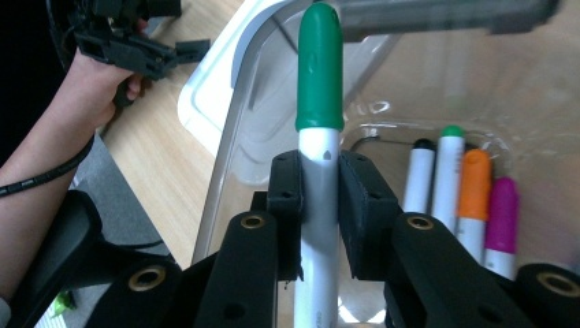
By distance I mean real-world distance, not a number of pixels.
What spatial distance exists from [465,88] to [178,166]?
0.286 meters

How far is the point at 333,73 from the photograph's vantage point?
0.096 meters

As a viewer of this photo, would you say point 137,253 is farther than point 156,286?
Yes

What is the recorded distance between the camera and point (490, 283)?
0.175ft

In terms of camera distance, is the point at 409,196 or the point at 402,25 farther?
the point at 409,196

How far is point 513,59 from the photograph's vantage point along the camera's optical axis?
21.9 centimetres

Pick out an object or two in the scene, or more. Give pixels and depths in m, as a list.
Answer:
- green-capped marker [318, 88]: 0.095 m

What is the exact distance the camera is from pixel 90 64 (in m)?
0.319

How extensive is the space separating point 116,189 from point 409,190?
4.555ft

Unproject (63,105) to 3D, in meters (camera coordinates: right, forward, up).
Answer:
(-0.252, 0.329, 0.064)

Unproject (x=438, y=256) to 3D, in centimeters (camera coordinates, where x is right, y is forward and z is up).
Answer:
(3.0, 6.0, -1.9)

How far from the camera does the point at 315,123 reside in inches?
3.73

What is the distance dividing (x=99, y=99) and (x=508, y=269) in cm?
41.0

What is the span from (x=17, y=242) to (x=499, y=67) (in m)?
0.517

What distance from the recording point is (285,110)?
28.3 centimetres

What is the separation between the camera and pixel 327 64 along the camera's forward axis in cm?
9.5

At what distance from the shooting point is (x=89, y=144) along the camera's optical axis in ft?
1.244
